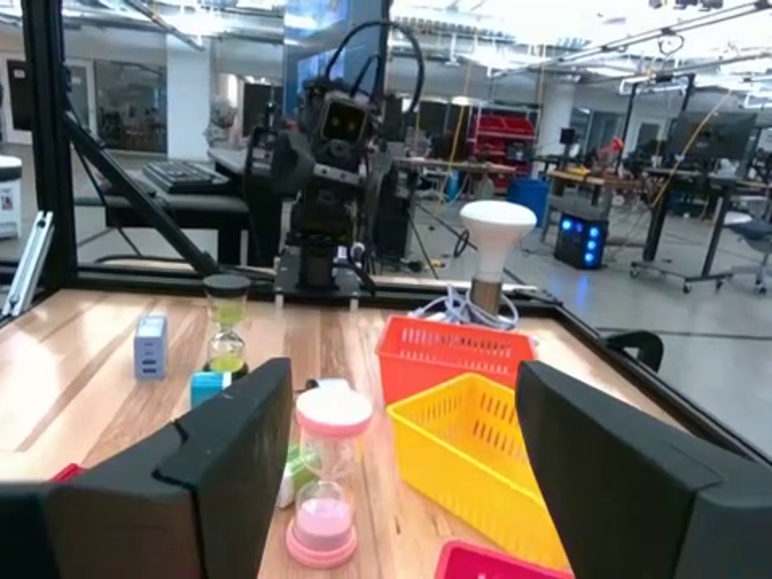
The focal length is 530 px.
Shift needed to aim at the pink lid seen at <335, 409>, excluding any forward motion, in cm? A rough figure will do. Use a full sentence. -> Aiming the tool tip at the pink lid seen at <335, 409> without moving forward requires 2 cm to the left and 11 cm down.
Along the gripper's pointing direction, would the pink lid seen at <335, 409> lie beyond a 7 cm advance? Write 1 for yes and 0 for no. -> 1
